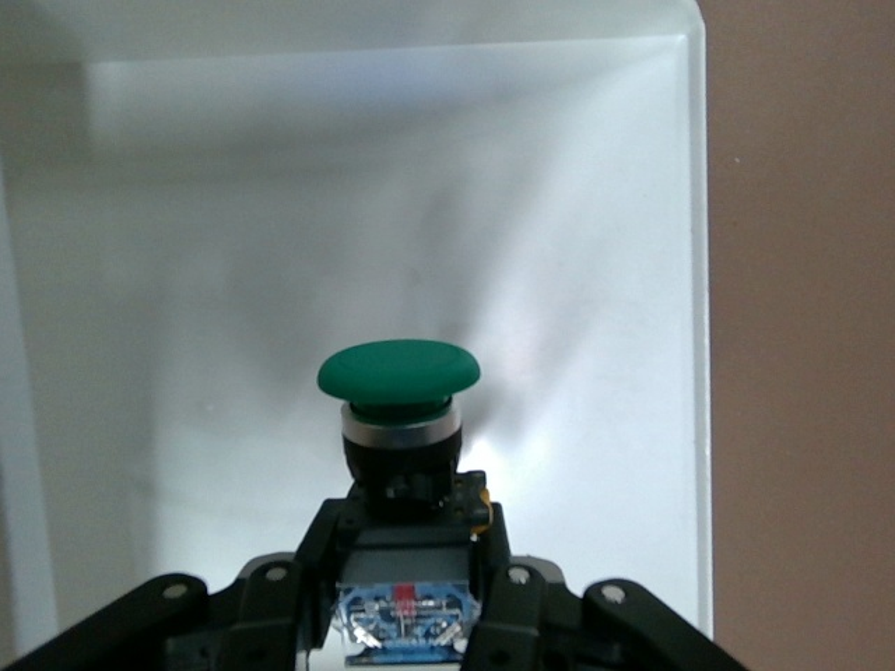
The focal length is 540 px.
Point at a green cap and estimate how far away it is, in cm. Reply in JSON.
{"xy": [389, 378], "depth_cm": 12.8}
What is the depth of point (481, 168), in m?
0.208
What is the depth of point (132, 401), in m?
0.211
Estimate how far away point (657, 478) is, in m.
0.225
